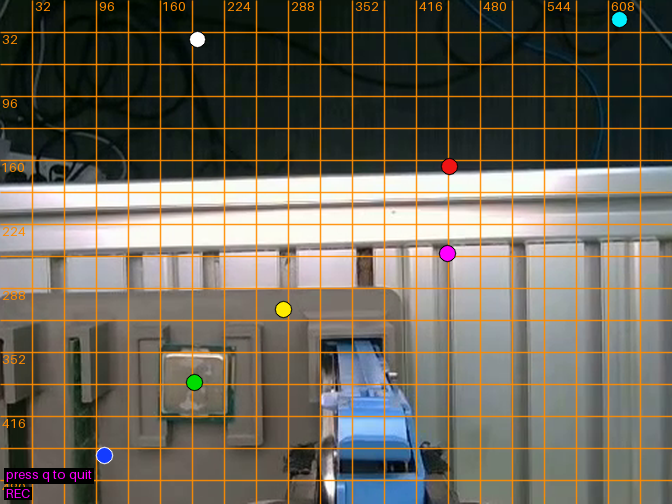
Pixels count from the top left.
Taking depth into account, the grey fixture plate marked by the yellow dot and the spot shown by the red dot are 34.2 in apart.
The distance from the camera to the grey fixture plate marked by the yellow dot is 10.9 in.
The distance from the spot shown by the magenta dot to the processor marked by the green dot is 5.6 in.
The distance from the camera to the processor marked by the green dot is 10.4 in.
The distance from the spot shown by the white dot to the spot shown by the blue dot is 38.0 in.
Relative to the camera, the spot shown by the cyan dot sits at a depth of 42.8 in.
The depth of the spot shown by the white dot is 42.3 in.
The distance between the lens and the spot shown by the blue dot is 10.8 in.
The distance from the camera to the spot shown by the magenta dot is 11.3 in.
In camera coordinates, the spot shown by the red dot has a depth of 42.8 in.
